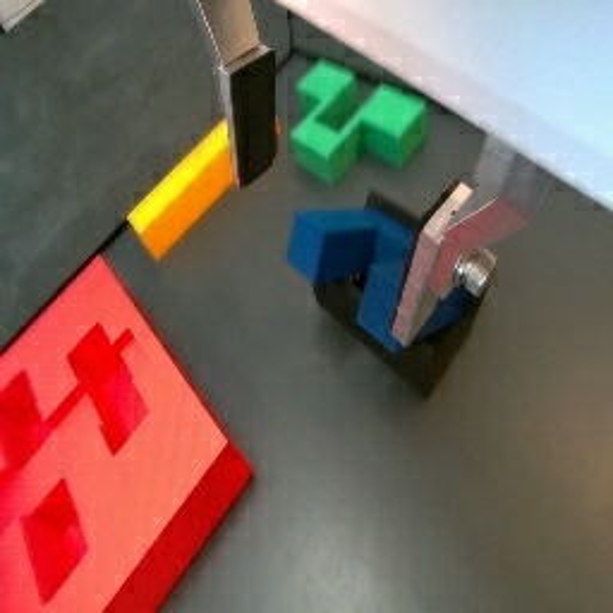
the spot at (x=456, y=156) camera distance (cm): 38.4
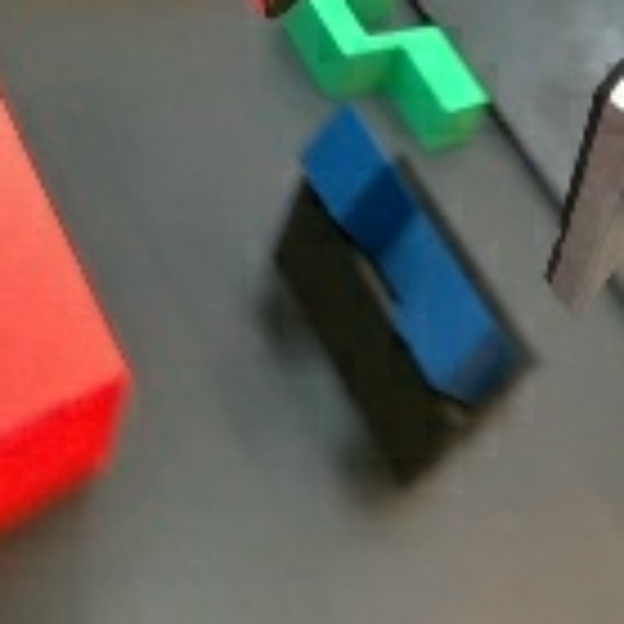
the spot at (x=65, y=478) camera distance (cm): 27.7
